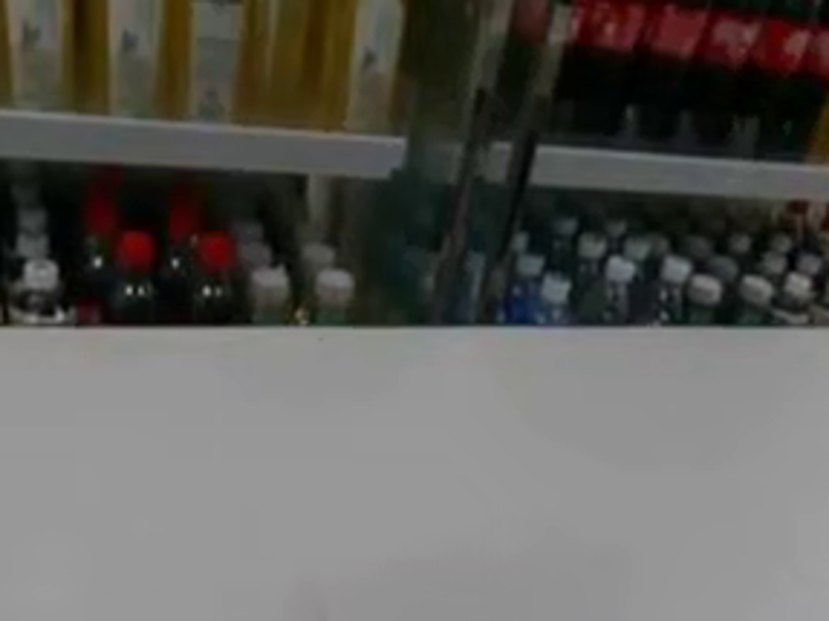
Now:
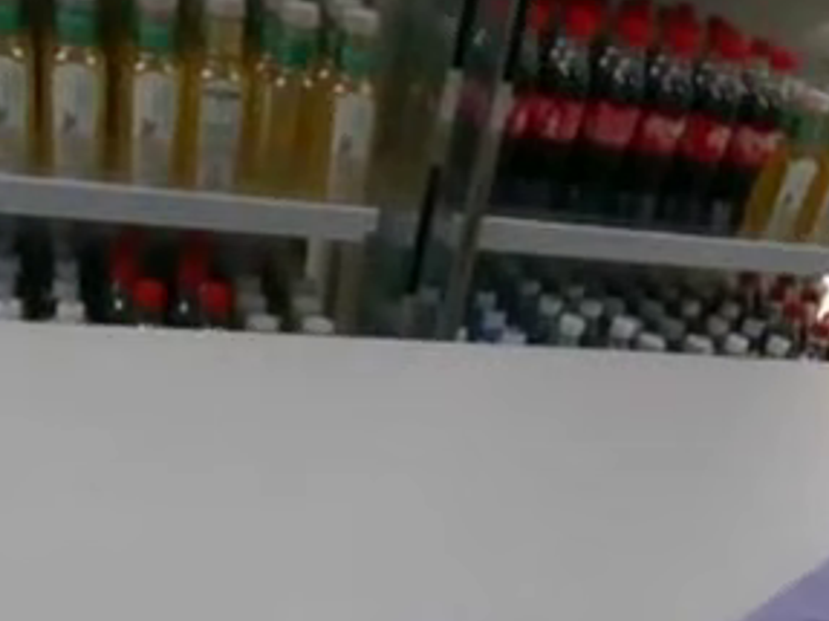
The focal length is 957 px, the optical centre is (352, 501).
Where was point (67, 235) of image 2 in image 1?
[31, 177]
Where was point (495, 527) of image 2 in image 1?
out of view
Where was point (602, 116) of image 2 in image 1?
[666, 21]
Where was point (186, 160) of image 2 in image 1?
[175, 81]
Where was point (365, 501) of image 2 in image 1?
[568, 619]
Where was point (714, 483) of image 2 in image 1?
out of view
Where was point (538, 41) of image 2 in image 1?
out of view
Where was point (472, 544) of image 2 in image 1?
out of view
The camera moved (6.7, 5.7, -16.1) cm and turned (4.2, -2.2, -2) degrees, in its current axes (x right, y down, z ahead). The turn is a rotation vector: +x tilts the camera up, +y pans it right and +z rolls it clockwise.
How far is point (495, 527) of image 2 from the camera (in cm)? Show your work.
Match in image 1: out of view, so can't triangulate
Depth ≈ 43.6 cm
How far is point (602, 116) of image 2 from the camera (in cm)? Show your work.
Match in image 1: (666, 21)
Lens distortion: small
Without the rotation = (666, 21) rotated by (-4.2, 2.2, 2) degrees = (711, 112)
Disparity in x = 711 − 602 = 109 px
Pixels from centre = 711 − 352 = 359 px
Depth = (focal length × move right − pixels from centre × move ahead) ÷ disparity = (957 × 6.7 − 359 × (-16.1)) ÷ 109 = (6411.9 − (-5779.9)) ÷ 109 = 12191.8 ÷ 109 = 111.9 cm
